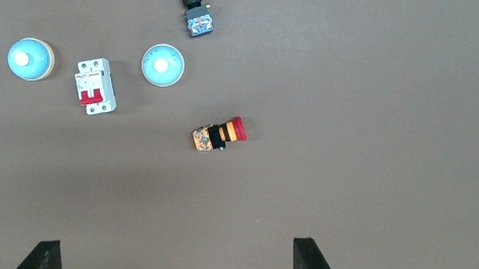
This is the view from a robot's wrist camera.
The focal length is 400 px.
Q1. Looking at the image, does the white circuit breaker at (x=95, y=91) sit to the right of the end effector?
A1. No.

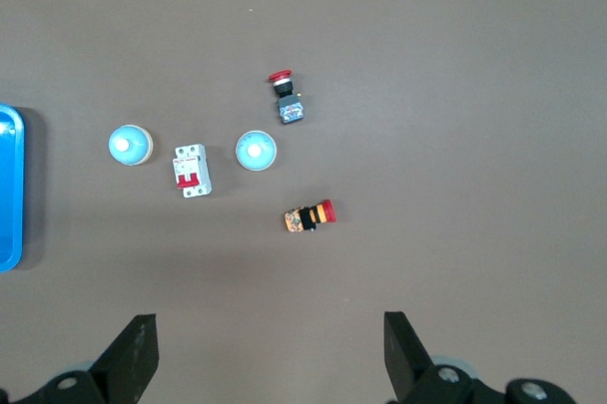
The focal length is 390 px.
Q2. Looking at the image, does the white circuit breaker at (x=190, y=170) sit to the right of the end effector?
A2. No.

